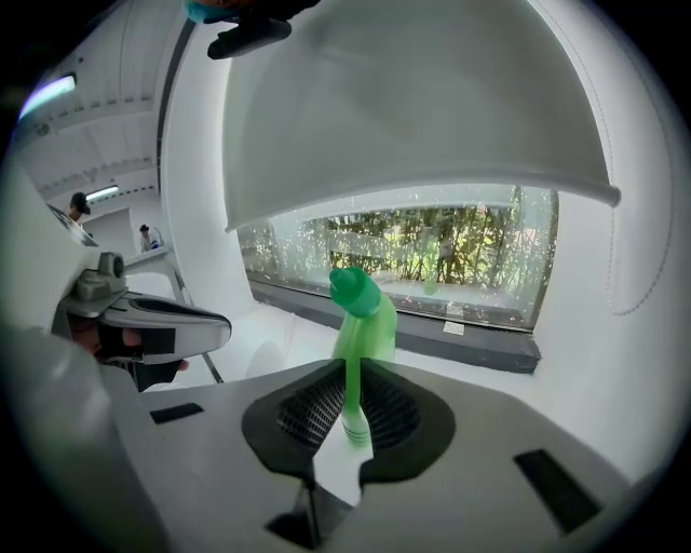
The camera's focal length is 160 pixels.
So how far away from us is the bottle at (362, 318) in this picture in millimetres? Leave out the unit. 118
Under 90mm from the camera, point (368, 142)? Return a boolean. False
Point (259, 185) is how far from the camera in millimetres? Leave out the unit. 287
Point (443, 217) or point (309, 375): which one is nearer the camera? point (309, 375)
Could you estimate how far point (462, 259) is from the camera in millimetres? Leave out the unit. 334
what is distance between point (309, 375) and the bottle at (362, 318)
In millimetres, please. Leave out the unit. 54
